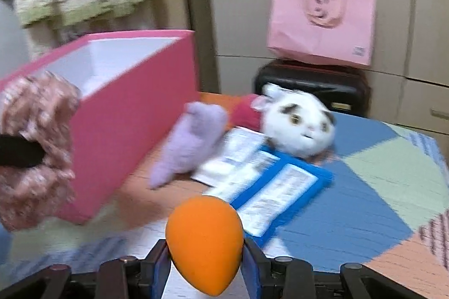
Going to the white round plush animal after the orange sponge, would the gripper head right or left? right
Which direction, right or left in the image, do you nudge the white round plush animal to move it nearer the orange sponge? left
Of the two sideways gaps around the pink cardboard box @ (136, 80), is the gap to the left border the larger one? no
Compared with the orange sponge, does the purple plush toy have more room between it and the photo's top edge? no
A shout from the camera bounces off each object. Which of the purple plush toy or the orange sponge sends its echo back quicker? the orange sponge
